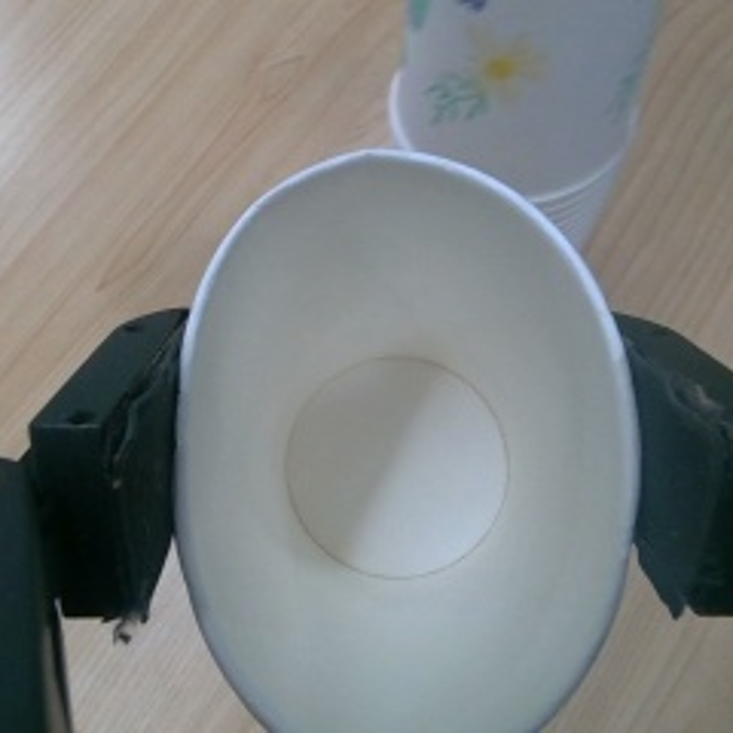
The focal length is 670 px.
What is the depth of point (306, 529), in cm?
12.7
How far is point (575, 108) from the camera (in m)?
0.16
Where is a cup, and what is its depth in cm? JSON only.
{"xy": [404, 459], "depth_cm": 12.7}
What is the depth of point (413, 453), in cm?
12.7
